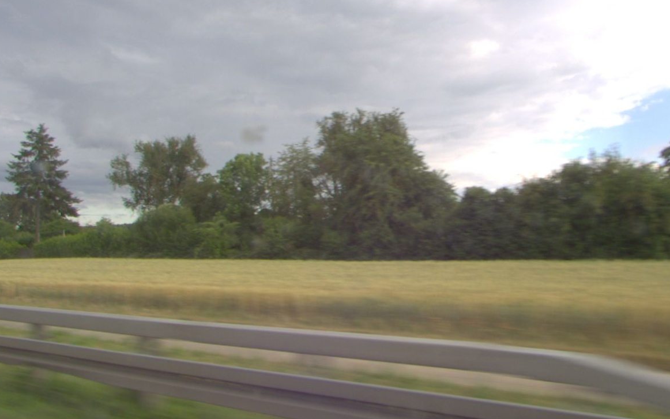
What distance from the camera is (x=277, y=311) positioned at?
17.6 m

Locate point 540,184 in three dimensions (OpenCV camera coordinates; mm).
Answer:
(13283, -1573, 35617)

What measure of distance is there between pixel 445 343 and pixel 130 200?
7223 centimetres

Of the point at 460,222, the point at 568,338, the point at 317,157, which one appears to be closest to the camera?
the point at 568,338

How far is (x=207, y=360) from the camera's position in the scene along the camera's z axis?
40.2 feet

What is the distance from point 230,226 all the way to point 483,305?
41.5 m

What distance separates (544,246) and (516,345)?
24187 mm

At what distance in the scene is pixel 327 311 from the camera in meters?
16.2

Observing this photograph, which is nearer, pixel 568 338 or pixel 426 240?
pixel 568 338

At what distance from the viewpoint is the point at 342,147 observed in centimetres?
4618

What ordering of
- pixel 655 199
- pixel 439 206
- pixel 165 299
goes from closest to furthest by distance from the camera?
1. pixel 165 299
2. pixel 655 199
3. pixel 439 206

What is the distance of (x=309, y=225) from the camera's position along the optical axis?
5679cm

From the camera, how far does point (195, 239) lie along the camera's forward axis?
54.6m

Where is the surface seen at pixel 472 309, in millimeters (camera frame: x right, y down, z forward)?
(3402, 2382, 13631)

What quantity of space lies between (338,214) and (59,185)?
42.9 meters

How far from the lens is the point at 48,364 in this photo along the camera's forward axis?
5739mm

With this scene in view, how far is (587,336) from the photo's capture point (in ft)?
37.6

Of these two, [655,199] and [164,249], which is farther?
[164,249]

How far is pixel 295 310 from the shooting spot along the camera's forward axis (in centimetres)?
1704

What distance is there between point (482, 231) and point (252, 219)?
30.1 meters

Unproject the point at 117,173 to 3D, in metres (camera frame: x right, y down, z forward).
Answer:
(-27.39, -4.22, 75.42)

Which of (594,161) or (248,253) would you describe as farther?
(248,253)

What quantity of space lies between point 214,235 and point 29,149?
32445 mm
